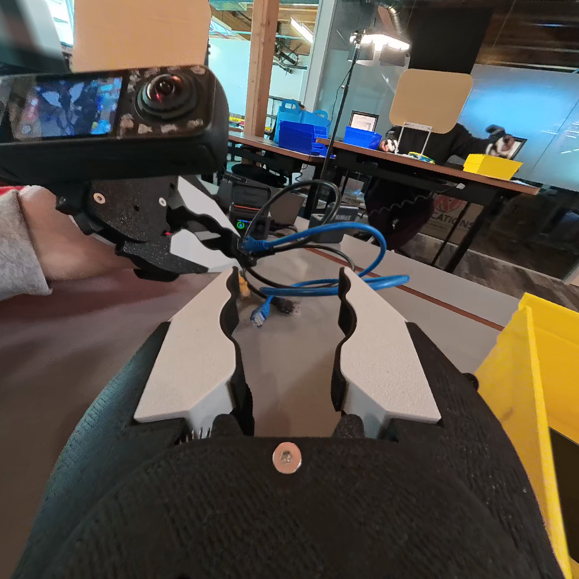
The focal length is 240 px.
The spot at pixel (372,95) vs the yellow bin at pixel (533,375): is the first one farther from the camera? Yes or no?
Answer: Yes
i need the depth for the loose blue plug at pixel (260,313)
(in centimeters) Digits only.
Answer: 24.8
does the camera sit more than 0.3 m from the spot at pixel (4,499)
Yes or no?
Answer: No
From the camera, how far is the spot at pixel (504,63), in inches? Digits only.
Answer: 99.4
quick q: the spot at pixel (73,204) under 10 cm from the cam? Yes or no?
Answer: No
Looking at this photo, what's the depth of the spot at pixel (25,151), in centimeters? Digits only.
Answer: 10.3
